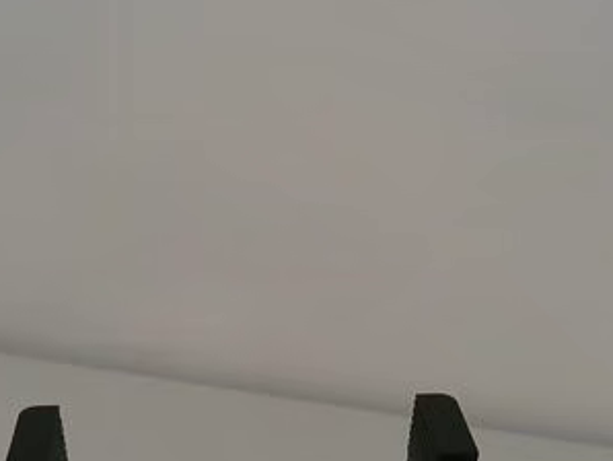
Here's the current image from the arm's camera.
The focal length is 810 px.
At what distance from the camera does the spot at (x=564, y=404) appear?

41.7 cm.

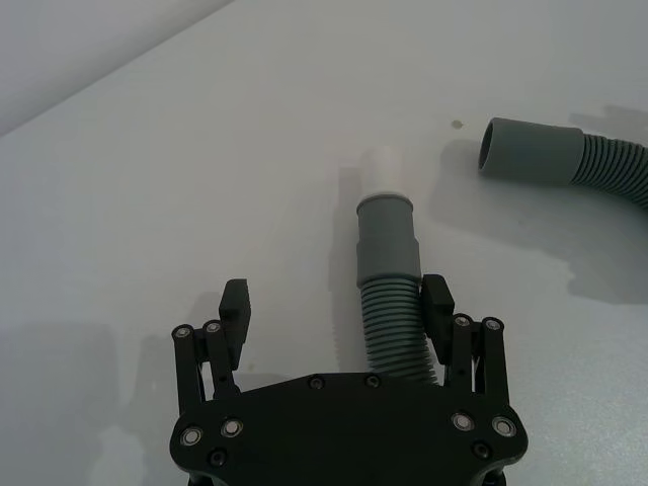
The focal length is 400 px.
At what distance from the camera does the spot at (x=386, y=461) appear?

7.7 cm.

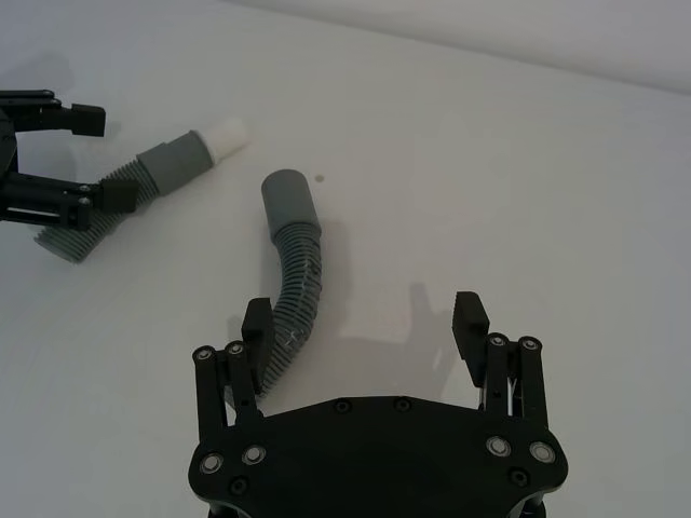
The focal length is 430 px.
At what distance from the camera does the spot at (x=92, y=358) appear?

20.8 cm.

